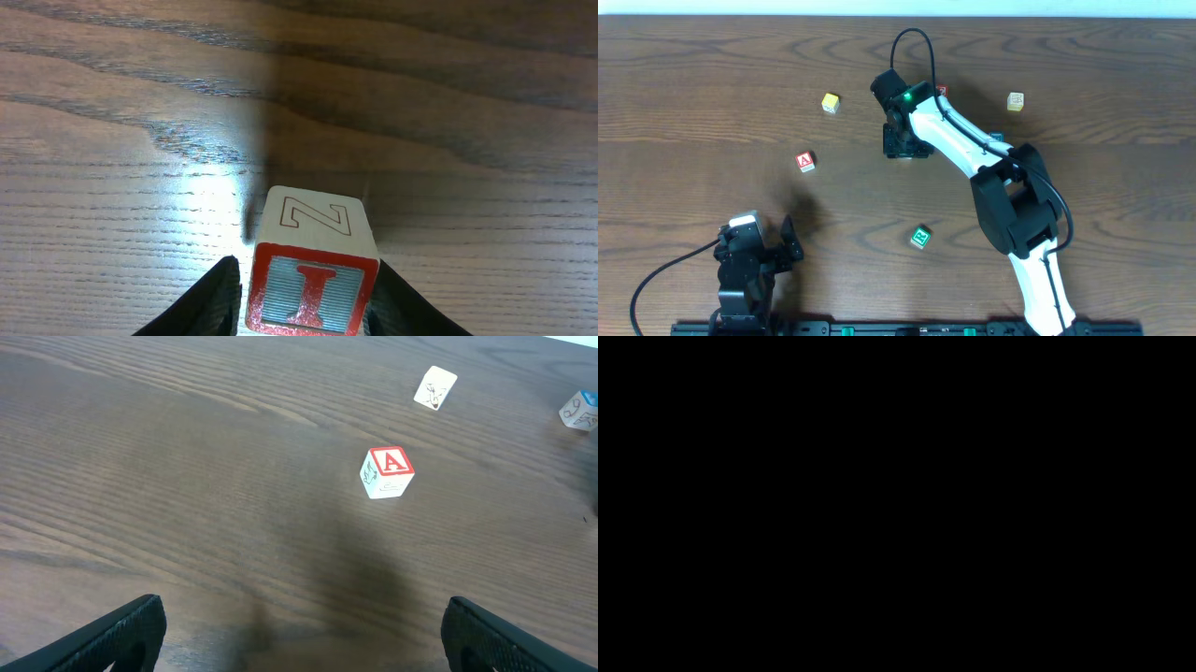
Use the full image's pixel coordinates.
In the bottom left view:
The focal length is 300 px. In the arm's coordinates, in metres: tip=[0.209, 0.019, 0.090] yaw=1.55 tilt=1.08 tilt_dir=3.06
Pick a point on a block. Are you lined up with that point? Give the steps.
Block: at (387, 473)
Where the gripper would land if lowered straight down: (278, 662)
Error right in the image ≈ 0.074 m
Error up in the image ≈ 0.126 m
Image right, in the arm's axes = (cos(yaw), sin(yaw)) = (cos(1.55), sin(1.55)) = (0.021, 1.000)
Image up, in the arm's axes = (-sin(yaw), cos(yaw)) = (-1.000, 0.021)
Move = error right × image right + error up × image up = 0.074 × (0.021, 1.000) + 0.126 × (-1.000, 0.021) = (-0.124, 0.077) m
Goal = tip + move = (0.209, 0.019) + (-0.124, 0.077) = (0.085, 0.096) m
Distance to move = √((-0.124)² + 0.077²) = 0.146 m
Lined up (within 0.02 m)? 0.146 ≥ 0.02, so no
